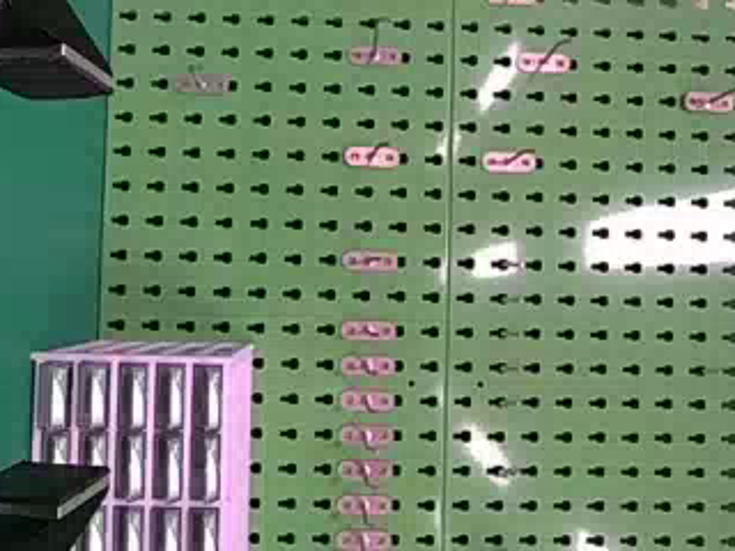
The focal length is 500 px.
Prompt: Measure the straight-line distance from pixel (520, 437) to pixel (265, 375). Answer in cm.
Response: Approx. 38.0 centimetres.

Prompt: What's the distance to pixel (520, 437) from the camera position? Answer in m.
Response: Approx. 0.724 metres.

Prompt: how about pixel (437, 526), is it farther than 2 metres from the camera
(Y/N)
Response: N.

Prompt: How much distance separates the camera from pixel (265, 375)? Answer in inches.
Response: Approx. 27.7 inches.

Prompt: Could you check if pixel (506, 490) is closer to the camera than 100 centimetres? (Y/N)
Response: Y.

